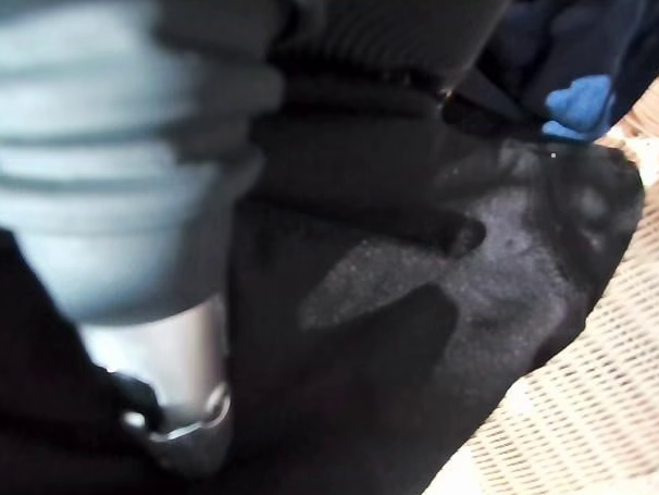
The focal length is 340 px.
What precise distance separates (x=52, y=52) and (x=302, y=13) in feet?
0.183

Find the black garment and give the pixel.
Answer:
[409,312]

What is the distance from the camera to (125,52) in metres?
0.070

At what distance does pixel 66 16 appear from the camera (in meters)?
0.066

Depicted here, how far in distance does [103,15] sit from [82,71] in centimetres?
1.3

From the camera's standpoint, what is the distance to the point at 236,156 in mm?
79

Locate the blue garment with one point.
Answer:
(579, 99)

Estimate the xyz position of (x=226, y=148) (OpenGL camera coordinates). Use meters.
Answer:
(-0.022, 0.021, -0.073)

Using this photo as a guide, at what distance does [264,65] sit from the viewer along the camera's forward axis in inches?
2.77

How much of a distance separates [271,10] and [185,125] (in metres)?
0.027

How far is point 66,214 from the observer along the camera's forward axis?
0.274 ft

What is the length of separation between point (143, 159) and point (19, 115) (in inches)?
1.51

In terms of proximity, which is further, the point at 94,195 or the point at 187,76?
the point at 94,195

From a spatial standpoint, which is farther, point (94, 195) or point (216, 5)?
point (94, 195)

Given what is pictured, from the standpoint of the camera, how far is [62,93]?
0.238 ft

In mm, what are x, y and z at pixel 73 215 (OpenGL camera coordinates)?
(-65, 8, -84)

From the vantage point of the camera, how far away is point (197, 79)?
6.0 cm

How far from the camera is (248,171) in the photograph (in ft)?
0.312
